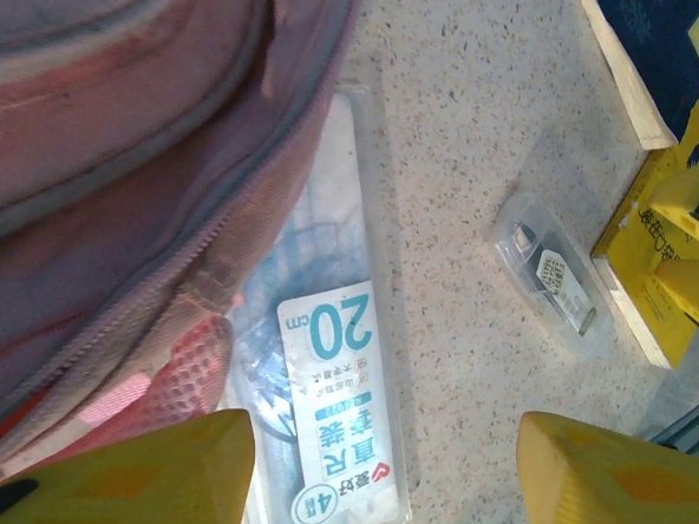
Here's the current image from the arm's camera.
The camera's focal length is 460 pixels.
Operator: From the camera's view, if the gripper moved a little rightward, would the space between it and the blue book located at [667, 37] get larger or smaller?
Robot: smaller
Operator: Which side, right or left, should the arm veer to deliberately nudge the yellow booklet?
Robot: right
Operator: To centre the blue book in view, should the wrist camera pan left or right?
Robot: right
